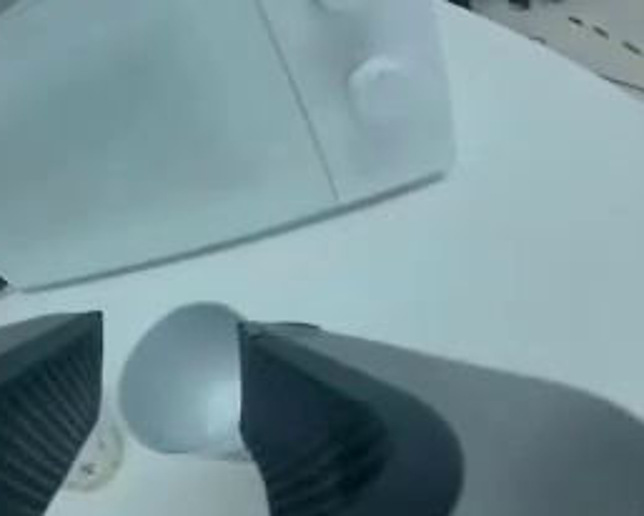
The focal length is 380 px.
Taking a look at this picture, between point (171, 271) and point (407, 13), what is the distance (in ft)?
0.891

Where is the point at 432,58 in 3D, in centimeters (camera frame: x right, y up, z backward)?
(7.7, 11.9, -22.9)

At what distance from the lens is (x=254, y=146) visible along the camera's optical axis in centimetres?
25.1

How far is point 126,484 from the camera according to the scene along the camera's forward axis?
223mm

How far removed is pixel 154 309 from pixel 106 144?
148 millimetres

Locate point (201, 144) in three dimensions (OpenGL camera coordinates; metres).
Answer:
(-0.079, 0.075, -0.240)

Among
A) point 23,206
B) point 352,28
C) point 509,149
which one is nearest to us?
point 352,28

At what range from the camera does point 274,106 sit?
9.07 inches

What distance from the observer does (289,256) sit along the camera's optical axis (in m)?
0.307

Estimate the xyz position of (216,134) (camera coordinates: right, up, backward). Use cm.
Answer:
(-6.7, 8.1, -23.7)

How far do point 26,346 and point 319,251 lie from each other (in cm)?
24.0

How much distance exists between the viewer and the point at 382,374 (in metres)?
0.086

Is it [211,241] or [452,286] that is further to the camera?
[211,241]

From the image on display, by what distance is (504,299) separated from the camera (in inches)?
9.80

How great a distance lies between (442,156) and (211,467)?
0.258m

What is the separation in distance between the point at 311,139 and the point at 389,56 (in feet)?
0.244

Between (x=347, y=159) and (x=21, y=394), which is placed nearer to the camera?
(x=21, y=394)

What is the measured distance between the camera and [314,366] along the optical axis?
0.091m

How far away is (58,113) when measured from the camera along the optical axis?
197 mm

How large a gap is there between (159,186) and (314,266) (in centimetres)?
13.1

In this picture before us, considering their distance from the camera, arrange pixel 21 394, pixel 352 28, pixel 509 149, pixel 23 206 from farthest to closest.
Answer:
1. pixel 509 149
2. pixel 23 206
3. pixel 352 28
4. pixel 21 394

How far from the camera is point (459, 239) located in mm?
280

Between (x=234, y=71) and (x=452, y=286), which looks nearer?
(x=234, y=71)
